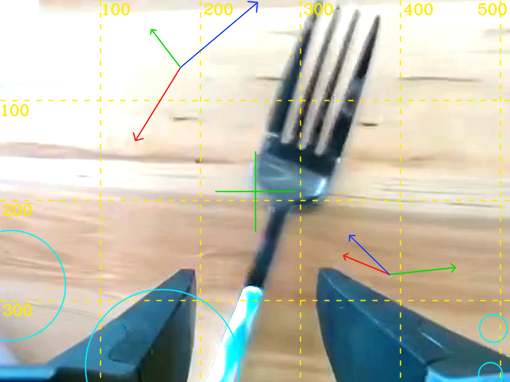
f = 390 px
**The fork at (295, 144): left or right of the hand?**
right

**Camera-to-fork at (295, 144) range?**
0.12 metres

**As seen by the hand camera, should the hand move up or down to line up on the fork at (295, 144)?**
up

